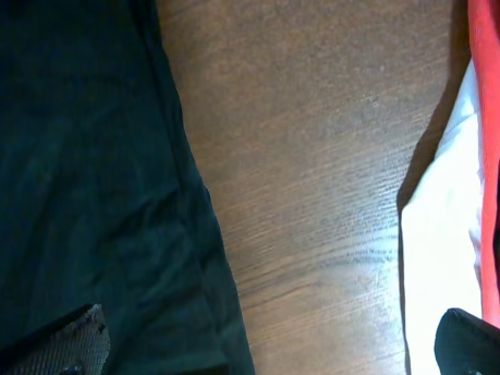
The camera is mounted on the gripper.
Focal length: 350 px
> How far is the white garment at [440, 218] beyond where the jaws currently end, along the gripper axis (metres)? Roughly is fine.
0.12 m more.
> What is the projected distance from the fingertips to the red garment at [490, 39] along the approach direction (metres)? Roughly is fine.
0.12 m forward.
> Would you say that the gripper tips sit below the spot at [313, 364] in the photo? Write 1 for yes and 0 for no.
0.
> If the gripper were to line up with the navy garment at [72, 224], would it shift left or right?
Left, no doubt.
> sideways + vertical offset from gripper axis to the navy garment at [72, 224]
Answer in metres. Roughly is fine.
To line the gripper up with the navy garment at [72, 224] in its own frame, it should move 0.12 m left and 0.03 m down.
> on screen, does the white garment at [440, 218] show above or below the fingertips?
The white garment at [440, 218] appears above the fingertips in the image.
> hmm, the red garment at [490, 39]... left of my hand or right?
From what I can see, right.
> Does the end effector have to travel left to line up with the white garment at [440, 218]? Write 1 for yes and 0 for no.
0
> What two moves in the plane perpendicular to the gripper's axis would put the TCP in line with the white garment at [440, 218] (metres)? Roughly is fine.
It's 0.10 m right and 0.03 m down in the gripper's frame.
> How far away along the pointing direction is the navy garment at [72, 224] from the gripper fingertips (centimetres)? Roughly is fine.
Around 11 cm to go.
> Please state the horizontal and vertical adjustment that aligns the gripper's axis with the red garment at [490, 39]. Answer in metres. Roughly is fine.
The in-plane displacement from the gripper axis to the red garment at [490, 39] amounts to 0.11 m right and 0.07 m up.
